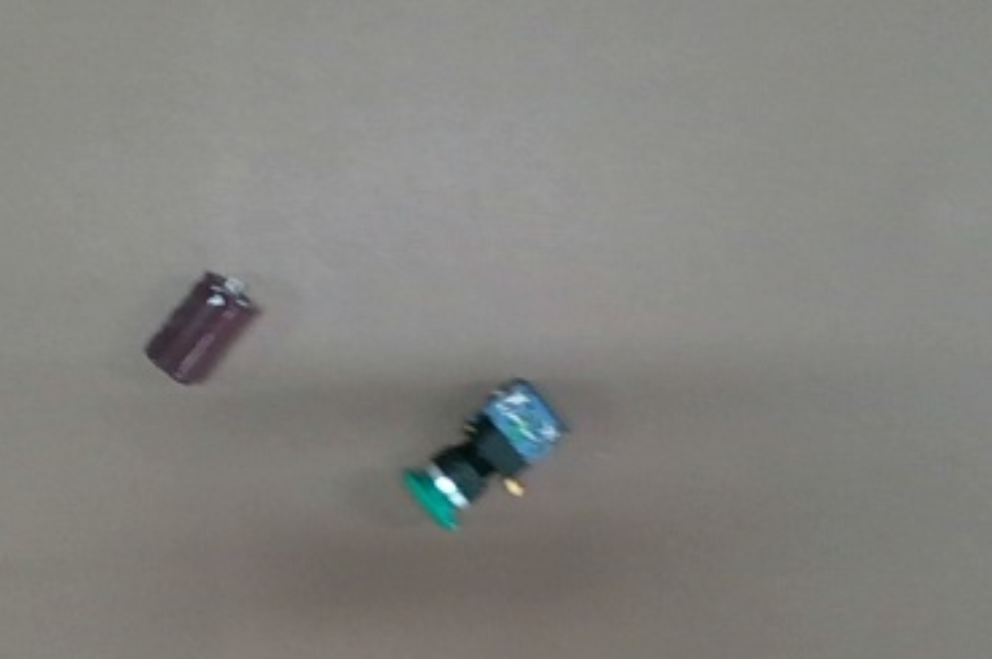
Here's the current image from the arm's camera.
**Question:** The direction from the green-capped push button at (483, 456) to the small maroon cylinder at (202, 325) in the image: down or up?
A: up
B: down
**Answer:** A: up

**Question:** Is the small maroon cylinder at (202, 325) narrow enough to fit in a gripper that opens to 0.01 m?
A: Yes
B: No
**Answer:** B: No

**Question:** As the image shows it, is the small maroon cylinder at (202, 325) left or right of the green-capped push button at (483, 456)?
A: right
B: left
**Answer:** B: left

